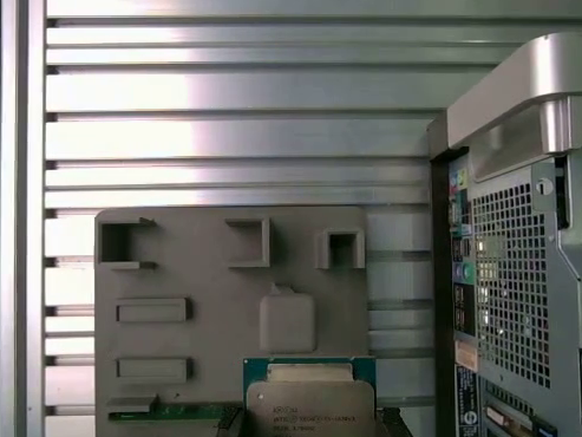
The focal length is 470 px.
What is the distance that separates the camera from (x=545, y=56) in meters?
0.23

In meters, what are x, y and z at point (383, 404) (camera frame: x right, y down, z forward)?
(0.075, 0.152, 0.375)

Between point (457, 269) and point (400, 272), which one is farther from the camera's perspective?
point (400, 272)

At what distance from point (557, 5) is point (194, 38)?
0.31 metres

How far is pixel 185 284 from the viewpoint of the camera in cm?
37.1

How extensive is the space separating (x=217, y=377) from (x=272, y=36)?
0.931ft

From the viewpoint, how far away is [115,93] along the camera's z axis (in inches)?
15.32

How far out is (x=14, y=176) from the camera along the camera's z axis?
0.38 meters

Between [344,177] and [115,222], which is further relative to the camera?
[344,177]

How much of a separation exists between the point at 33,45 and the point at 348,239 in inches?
12.01

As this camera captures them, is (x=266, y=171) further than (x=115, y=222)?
Yes

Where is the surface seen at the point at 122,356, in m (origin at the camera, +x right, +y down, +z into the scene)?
(-0.134, 0.109, 0.362)

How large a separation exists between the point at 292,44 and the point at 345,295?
8.40 inches

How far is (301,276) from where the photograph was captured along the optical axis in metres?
0.38

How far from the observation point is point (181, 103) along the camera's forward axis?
390 mm

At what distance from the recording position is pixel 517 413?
0.28 metres

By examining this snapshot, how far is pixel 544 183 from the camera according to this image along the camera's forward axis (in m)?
0.24

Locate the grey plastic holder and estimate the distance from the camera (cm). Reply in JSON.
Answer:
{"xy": [180, 273], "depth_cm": 37.2}
